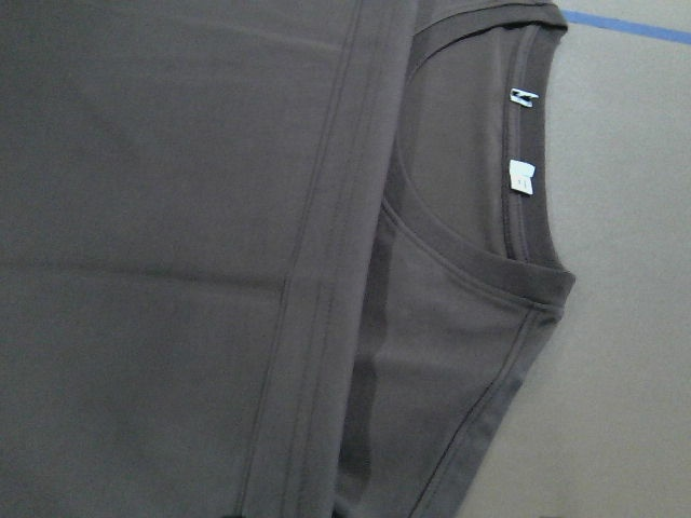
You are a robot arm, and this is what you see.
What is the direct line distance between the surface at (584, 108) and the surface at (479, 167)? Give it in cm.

8.0 cm

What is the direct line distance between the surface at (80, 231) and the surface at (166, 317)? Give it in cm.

6.2 cm

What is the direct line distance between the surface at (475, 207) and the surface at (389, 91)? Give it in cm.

8.4 cm

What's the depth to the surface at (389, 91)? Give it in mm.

281 mm

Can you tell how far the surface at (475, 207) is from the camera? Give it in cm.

25.8 cm

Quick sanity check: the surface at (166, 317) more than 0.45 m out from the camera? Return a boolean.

false

